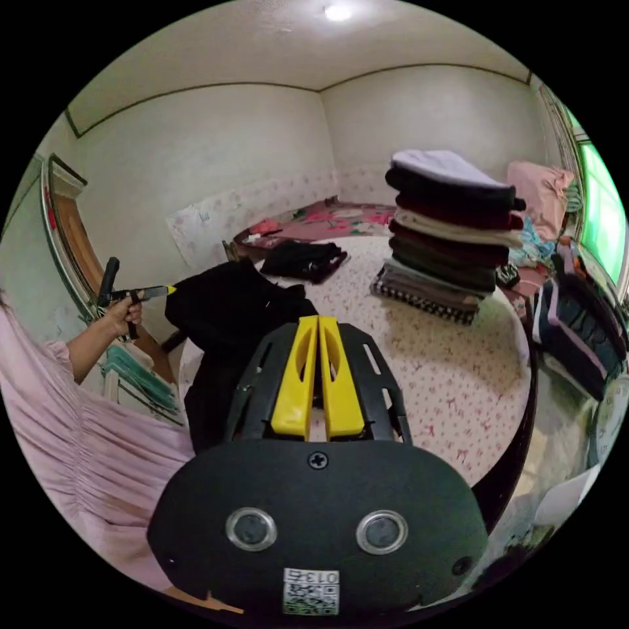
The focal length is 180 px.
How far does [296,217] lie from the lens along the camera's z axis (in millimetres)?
2319

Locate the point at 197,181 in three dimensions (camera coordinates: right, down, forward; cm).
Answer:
(-125.8, -146.4, 137.0)

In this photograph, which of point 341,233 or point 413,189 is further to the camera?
point 341,233

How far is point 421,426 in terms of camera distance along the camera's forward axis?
0.312 meters

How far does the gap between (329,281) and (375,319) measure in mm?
294

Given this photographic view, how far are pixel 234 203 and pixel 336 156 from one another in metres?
1.827

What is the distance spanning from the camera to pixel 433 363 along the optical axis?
1.353 feet

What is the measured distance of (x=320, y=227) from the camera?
173.9 centimetres

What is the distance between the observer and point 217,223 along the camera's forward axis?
1730 millimetres

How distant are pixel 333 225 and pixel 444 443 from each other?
6.167 feet

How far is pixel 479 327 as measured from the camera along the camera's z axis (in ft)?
1.479

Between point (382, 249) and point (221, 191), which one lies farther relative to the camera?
point (221, 191)

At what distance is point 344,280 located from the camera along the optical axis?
2.494 ft

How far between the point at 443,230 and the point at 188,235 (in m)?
2.183

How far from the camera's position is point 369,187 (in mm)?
2264

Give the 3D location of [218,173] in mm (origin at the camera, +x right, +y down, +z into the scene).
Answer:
(-1077, -1609, 1471)

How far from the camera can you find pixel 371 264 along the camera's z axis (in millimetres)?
822

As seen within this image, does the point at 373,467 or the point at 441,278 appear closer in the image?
the point at 373,467

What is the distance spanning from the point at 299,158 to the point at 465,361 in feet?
9.582

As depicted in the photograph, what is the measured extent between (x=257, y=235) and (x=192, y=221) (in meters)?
0.744

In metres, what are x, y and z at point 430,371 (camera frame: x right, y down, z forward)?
(0.288, 0.132, 0.398)

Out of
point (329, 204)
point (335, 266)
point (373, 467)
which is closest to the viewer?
point (373, 467)

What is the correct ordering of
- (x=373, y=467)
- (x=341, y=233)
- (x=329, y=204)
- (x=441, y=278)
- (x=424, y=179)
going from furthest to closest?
(x=329, y=204), (x=341, y=233), (x=441, y=278), (x=424, y=179), (x=373, y=467)
